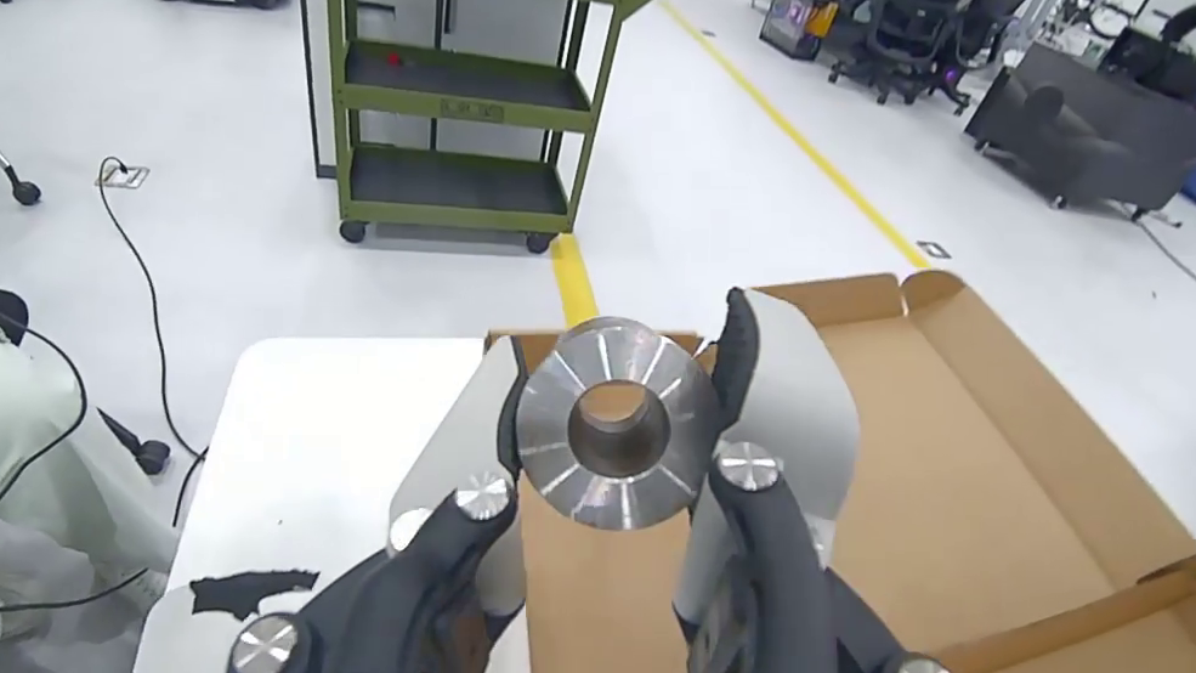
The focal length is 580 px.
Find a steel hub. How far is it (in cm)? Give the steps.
Pixel: (565, 457)
Opposite edges: (578, 522), (655, 331)
Size in the image = √((655 − 578)² + (522 − 331)²) = 206 px
Physical size ≈ 3.9 cm
Distance = focal length × physical size ÷ size in the image = 580 × 3.9 ÷ 206 = 11.0 cm
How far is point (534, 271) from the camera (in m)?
1.678
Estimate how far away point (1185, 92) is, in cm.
258.6
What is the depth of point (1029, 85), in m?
2.859
